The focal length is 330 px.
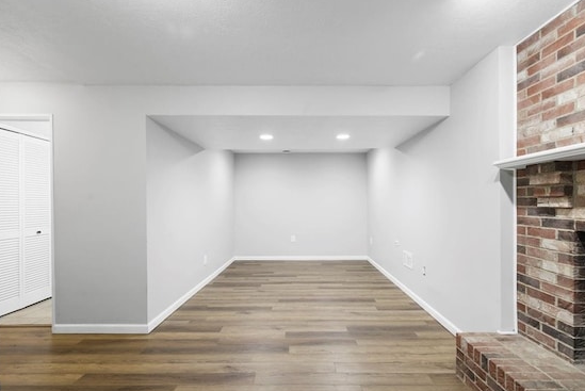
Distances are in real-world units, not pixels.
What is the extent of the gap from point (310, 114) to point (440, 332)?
7.35ft

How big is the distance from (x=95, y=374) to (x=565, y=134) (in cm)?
331

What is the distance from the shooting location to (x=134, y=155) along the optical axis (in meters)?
2.97

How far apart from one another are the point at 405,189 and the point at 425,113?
55.2 inches

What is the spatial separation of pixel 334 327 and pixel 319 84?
219 cm

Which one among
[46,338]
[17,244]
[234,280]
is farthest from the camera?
[234,280]

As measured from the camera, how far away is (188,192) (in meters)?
4.02

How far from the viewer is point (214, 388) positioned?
205 centimetres

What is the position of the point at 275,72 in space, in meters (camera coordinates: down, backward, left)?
(-0.98, -2.67, 0.13)

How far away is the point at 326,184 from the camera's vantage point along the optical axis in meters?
6.37

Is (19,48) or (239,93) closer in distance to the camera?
(19,48)

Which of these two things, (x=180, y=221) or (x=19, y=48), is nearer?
(x=19, y=48)

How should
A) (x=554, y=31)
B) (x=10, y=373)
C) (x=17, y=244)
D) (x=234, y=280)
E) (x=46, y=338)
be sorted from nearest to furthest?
(x=554, y=31), (x=10, y=373), (x=46, y=338), (x=17, y=244), (x=234, y=280)

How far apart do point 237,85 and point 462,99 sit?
1912 millimetres

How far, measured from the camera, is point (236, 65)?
254cm

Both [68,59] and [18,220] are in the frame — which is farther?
[18,220]

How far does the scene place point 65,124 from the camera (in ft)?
9.78

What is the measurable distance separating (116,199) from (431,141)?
3045mm

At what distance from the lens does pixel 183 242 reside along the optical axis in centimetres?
386

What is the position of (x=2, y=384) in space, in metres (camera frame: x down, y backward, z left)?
(1.23, -2.15, 1.88)

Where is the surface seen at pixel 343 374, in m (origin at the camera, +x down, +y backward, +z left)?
(1.20, -2.17, -0.34)

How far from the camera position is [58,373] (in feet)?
7.46

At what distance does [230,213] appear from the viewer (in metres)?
6.14
